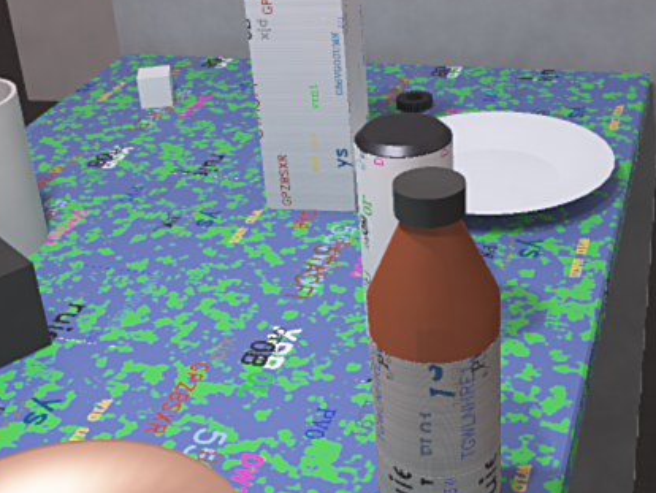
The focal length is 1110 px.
Operator: Determine whether the block at [156, 86] or the point at [453, 482] is closer to the camera.
Robot: the point at [453, 482]
Operator: The point at [56, 181] and the point at [339, 113]: which is further from the camera?
Robot: the point at [56, 181]
Operator: What's the distance from my viewpoint to the gear at [414, 102], in cm? Roughly is fine.
Robot: 96 centimetres
Operator: Figure out whether the point at [417, 401] or the point at [300, 197] is nearer the camera.
Robot: the point at [417, 401]
Operator: How far apart, point to point, are the gear at [414, 102] and the block at [156, 86], in cm? Roughly is fine.
Robot: 24 centimetres
